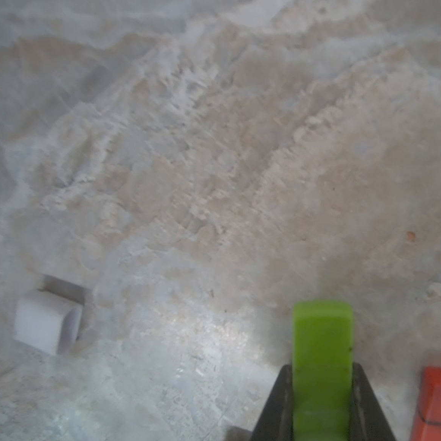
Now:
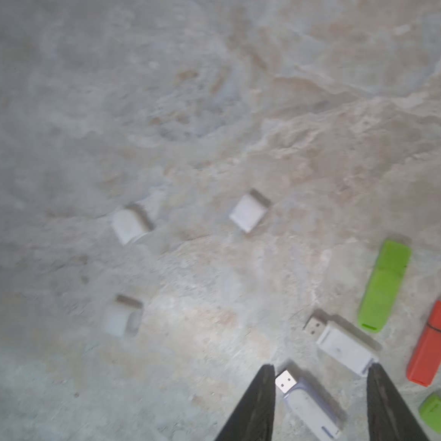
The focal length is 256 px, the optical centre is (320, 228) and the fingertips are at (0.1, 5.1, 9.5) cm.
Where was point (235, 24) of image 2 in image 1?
out of view
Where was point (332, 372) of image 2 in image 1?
out of view
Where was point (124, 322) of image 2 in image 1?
out of view
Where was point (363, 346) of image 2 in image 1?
out of view
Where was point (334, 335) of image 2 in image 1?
out of view
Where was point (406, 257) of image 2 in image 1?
[347, 331]
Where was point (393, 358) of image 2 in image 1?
out of view
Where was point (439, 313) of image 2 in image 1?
[434, 399]
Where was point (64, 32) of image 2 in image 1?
out of view
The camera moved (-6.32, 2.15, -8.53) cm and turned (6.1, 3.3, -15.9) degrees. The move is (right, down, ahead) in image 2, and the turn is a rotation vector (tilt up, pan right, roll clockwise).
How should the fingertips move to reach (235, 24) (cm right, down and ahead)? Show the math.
In image 1: out of view, so can't triangulate
Depth by eye ~ 16.2 cm
Right of the camera ~ -5.3 cm
Down from the camera ~ -12.1 cm
From the fingertips = (right, down, depth) - fingertips = (-5.3, -12.1, 16.2) - (0.1, 5.1, 9.5) = (-5.4, -17.2, 6.7) cm
Between the fingers? no
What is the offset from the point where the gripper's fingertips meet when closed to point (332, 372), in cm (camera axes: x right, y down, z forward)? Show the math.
In image 1: out of view, so can't triangulate
Depth by eye ~ 18.6 cm
Right of the camera ~ 0.9 cm
Down from the camera ~ 9.8 cm
From the fingertips = (right, down, depth) - fingertips = (0.9, 9.8, 18.6) - (0.1, 5.1, 9.5) = (0.8, 4.7, 9.1) cm
Between the fingers? no
